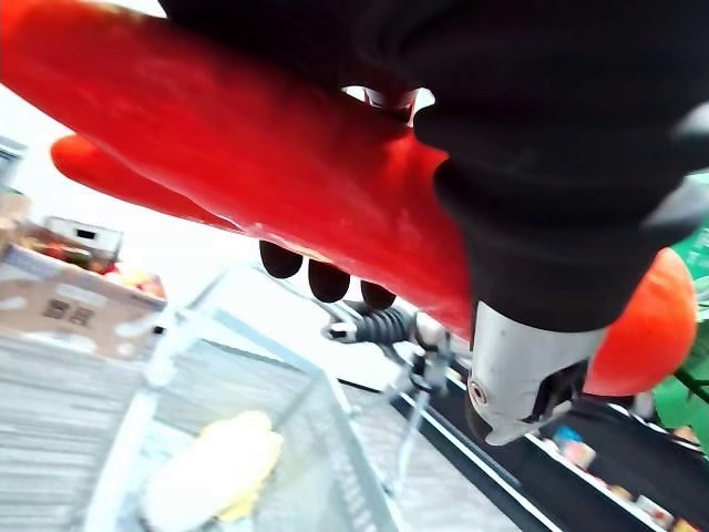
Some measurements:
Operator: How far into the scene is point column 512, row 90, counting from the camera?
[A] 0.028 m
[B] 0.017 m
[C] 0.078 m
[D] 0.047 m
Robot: [D] 0.047 m
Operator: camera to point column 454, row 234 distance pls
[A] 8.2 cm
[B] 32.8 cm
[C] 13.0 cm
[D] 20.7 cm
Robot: [A] 8.2 cm
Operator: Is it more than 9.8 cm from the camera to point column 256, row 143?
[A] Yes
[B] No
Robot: [B] No
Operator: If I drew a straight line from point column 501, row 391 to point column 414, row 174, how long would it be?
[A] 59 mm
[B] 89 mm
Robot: [A] 59 mm
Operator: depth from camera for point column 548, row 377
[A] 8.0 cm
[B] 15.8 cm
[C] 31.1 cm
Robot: [A] 8.0 cm
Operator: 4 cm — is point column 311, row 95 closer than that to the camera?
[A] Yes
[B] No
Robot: [B] No
